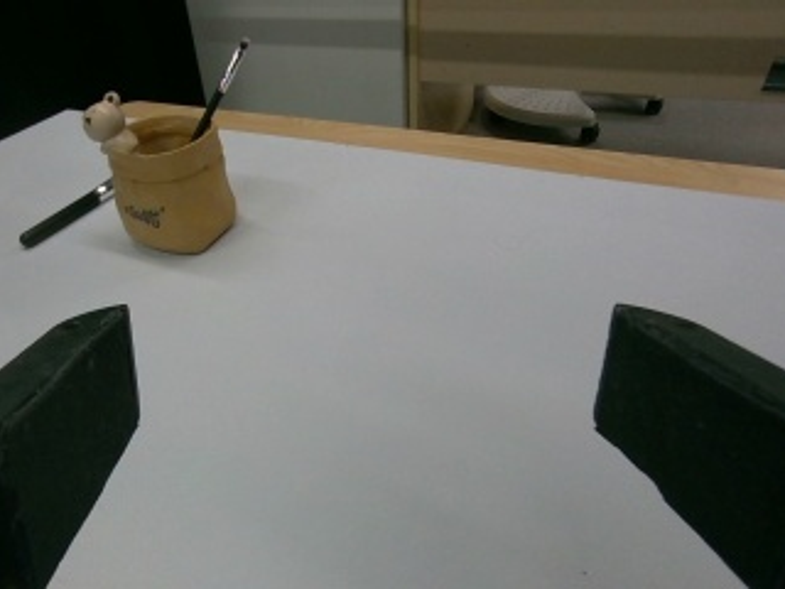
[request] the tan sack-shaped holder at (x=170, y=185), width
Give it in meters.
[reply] Around 0.077 m.
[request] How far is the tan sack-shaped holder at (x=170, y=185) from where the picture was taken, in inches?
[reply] Around 13.5 in.
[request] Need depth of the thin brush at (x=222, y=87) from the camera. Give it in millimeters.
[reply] Around 359 mm.
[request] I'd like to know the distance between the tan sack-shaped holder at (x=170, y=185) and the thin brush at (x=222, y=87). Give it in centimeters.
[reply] Around 7.7 cm.
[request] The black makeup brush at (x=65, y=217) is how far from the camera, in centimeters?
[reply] Around 43.1 cm.
